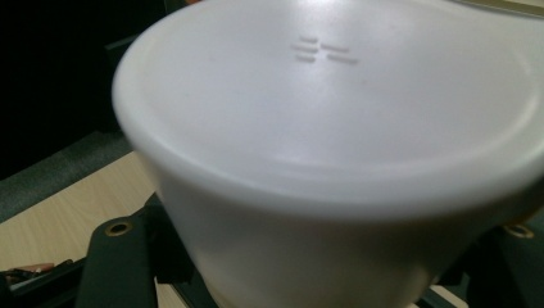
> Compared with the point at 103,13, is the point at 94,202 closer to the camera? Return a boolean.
True
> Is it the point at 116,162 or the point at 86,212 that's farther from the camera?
The point at 116,162.
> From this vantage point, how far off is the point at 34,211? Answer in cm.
52 cm.
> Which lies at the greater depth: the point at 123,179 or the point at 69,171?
The point at 69,171.
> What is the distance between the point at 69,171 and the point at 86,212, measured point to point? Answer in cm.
97 cm.
